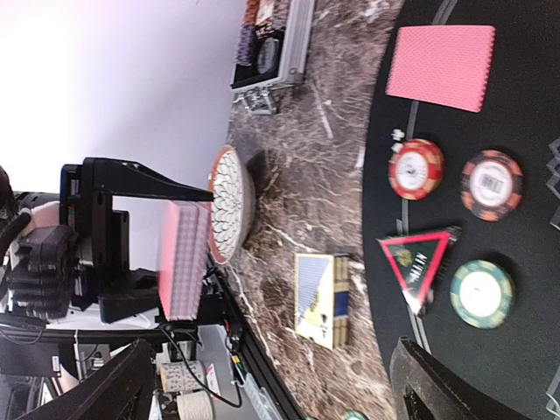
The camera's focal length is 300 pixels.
Query: The surface at (468, 362) and the surface at (339, 359): distance (millimeters)? Leave out the unit.
Result: 146
Query: Need depth of the surface at (457, 93) from the camera. I need it in millimeters. Leave out the unit.
Result: 167
Query: The surface at (339, 359) or the surface at (422, 355), farther from camera?
Result: surface at (339, 359)
Query: What's the distance to the surface at (504, 157) from the camera position (millimeters)? Leave out the unit.
Result: 135
Query: How far off is the surface at (504, 157) from the surface at (422, 355) (millimeters)? Leave out the unit.
Result: 129
